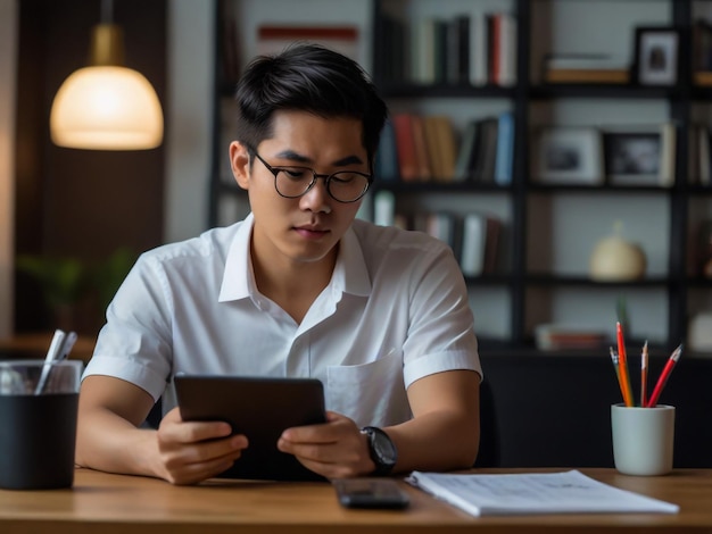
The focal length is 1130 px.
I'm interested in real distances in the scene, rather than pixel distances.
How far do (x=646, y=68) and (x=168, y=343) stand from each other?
139 inches

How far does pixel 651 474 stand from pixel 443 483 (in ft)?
1.16

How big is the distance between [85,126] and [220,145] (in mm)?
730

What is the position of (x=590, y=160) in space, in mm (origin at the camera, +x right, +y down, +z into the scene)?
(1032, -467, 4969)

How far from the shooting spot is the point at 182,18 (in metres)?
4.99

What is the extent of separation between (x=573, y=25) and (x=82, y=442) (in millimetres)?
3922

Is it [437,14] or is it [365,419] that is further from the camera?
[437,14]

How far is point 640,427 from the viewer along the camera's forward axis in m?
1.61

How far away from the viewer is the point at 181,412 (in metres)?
1.46

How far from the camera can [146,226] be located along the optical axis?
4.99 m

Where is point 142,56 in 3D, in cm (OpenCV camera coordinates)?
(-94, -93, 500)

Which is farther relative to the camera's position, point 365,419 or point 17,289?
point 17,289

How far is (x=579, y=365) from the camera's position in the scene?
2.14 m

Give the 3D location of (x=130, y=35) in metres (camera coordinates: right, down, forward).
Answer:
(-0.99, -1.02, 4.98)

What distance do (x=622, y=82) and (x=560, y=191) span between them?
1.78 ft

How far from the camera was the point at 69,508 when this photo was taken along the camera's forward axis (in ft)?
4.19

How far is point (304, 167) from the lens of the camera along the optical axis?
5.92 feet

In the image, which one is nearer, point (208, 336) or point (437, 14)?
point (208, 336)

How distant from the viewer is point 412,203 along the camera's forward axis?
506cm

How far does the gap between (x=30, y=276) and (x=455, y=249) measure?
72.5 inches

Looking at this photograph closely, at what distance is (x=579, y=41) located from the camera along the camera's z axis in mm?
5066
